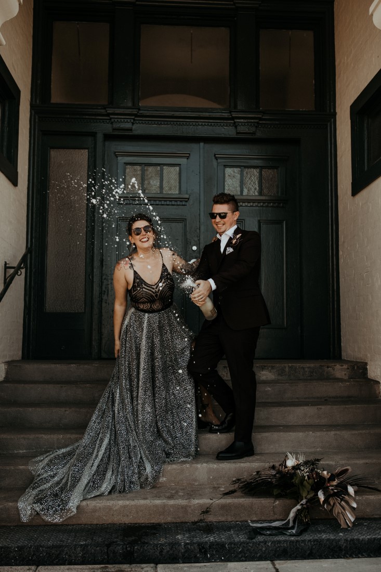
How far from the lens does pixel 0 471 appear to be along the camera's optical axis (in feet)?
13.8

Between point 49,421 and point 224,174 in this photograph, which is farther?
point 224,174

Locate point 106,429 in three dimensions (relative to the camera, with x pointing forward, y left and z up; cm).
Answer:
(438, 64, -109)

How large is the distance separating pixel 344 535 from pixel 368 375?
2281 millimetres

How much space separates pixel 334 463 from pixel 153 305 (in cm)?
185

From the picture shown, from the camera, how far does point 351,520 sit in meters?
3.63

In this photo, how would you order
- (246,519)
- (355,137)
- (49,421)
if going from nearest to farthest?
(246,519) < (49,421) < (355,137)

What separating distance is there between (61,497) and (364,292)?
11.4 feet

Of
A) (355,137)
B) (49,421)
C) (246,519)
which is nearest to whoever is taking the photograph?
(246,519)

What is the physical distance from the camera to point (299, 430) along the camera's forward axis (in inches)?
184

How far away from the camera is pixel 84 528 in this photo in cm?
374

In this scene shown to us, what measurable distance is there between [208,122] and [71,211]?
6.12 ft

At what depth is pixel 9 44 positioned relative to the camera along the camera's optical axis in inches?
222

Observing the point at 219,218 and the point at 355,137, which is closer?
the point at 219,218

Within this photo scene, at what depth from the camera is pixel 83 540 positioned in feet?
11.5

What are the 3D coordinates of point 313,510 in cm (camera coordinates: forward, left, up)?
(390, -83, -152)

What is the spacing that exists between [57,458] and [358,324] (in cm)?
327

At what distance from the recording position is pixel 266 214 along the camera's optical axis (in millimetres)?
6617

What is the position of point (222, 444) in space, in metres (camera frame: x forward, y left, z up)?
(4.56, -0.25, -1.26)

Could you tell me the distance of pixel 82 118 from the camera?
6500mm

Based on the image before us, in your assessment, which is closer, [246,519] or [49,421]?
[246,519]

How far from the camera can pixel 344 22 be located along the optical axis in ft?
21.0

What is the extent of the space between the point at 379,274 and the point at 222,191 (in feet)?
7.02
